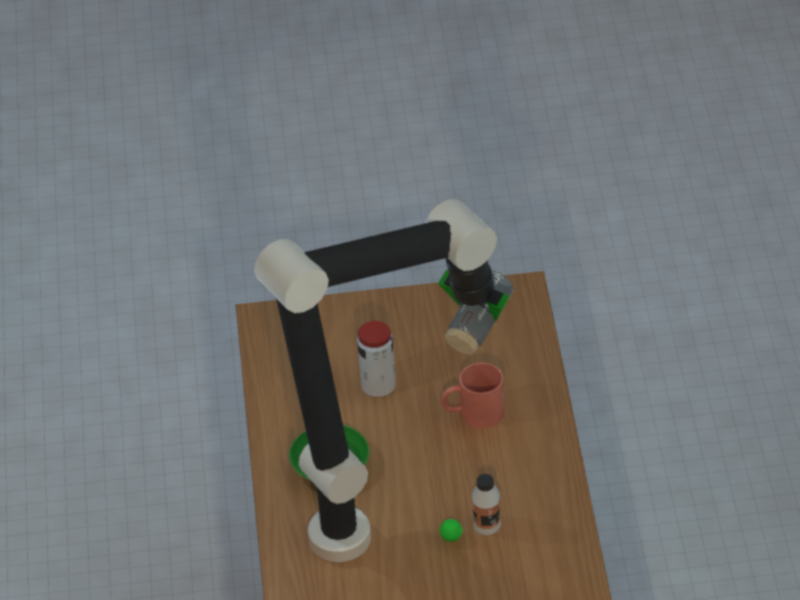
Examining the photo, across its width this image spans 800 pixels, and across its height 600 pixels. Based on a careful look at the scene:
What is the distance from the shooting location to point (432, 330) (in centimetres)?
555.1

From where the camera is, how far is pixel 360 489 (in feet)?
16.617

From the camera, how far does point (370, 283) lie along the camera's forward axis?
6669 millimetres

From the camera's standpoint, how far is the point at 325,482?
501.6 centimetres

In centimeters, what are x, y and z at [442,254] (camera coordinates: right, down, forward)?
(6.8, -7.3, 480.2)

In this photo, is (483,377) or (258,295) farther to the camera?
(258,295)

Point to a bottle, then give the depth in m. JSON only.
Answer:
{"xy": [486, 505], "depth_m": 5.129}

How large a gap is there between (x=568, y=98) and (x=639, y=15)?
35.6 centimetres

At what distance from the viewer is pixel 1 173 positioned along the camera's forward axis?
22.957 ft

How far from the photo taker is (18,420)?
641.5 centimetres

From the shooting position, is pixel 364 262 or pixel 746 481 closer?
pixel 364 262

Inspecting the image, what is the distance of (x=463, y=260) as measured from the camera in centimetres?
480.9

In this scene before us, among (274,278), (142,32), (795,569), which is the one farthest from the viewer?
(142,32)

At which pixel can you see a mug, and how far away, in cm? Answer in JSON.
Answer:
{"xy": [479, 395], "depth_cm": 530.7}

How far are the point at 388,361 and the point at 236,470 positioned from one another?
0.990 metres

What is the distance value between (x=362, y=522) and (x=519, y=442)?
35.0 centimetres

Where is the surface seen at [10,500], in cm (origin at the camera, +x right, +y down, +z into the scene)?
(-81.6, 42.0, 624.8)

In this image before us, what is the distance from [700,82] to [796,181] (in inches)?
16.24

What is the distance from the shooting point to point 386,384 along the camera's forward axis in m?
5.411
